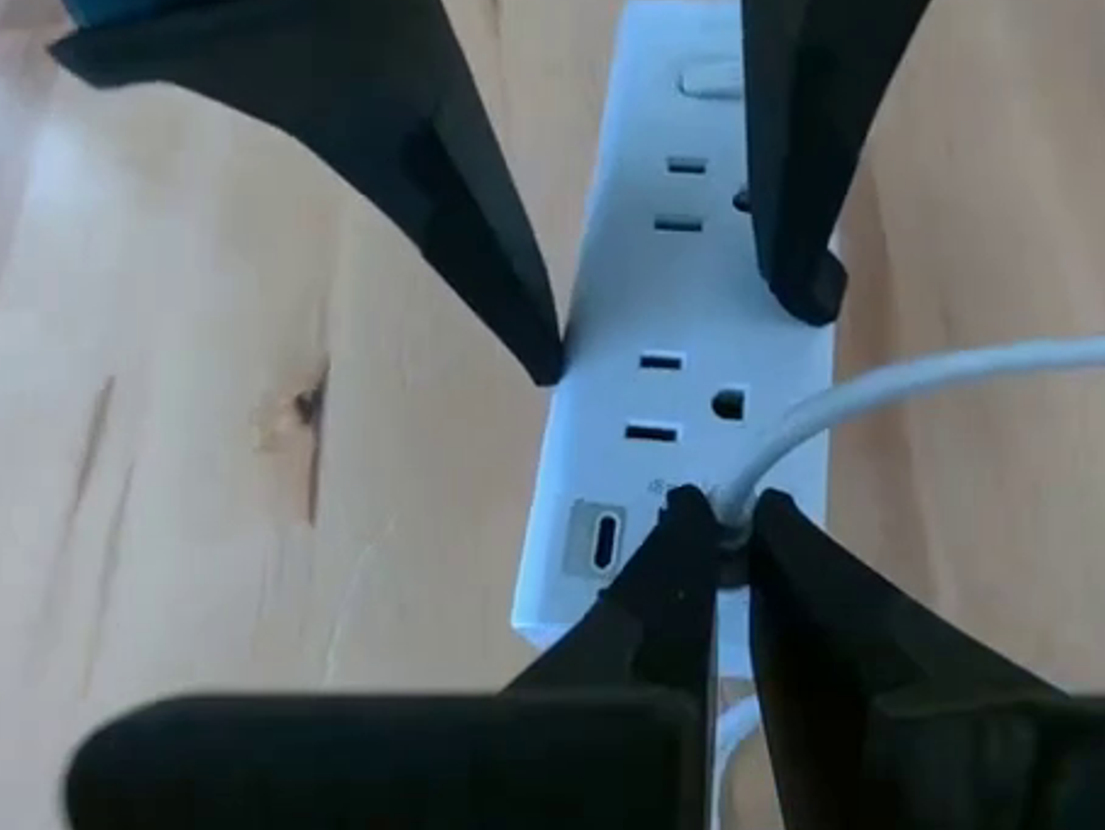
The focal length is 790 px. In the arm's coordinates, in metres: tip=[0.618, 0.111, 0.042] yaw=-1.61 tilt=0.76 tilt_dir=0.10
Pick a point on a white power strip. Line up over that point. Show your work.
White power strip: pixel (697, 361)
Where the gripper would land: (743, 580)
Offset right in the picture ≈ -0.005 m
Offset up in the picture ≈ 0.027 m
Picture right, in the arm's axes = (cos(yaw), sin(yaw)) = (cos(-1.61), sin(-1.61)) = (-0.039, -0.999)
Picture up, in the arm's axes = (-sin(yaw), cos(yaw)) = (0.999, -0.039)
Move = offset right × picture right + offset up × picture up = -0.005 × (-0.039, -0.999) + 0.027 × (0.999, -0.039) = (0.027, 0.004) m
Goal = tip + move = (0.618, 0.111) + (0.027, 0.004) = (0.645, 0.115) m
Length of the move = √(0.027² + 0.004²) = 0.027 m
Already lined up (within 0.02 m)? 0.027 ≥ 0.02, so no
